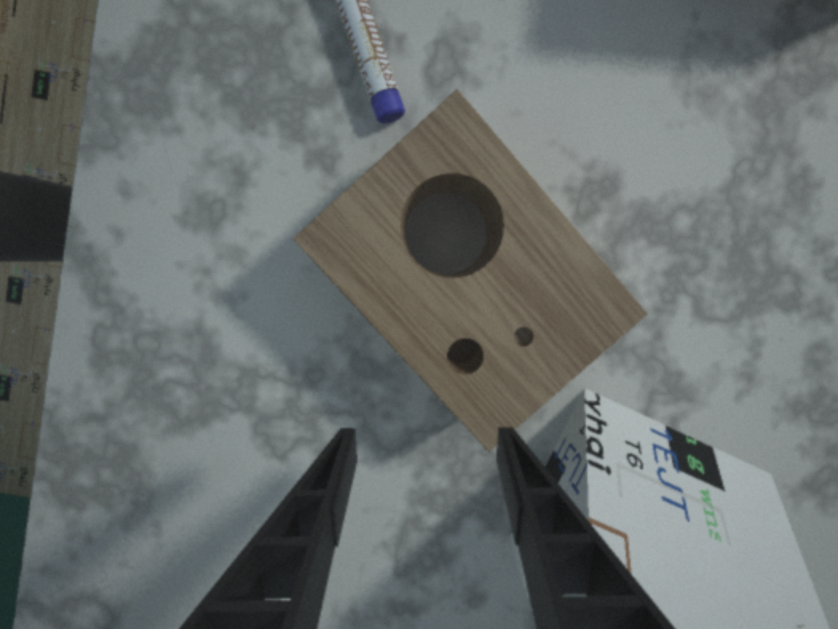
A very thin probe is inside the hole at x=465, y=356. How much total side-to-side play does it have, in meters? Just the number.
0.013
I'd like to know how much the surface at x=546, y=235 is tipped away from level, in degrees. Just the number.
0
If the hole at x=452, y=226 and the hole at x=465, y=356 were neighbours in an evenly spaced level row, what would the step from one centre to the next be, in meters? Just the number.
0.046
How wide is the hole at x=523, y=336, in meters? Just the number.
0.007
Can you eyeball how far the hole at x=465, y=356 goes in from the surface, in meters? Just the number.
0.018
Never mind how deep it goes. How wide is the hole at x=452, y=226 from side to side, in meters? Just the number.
0.036
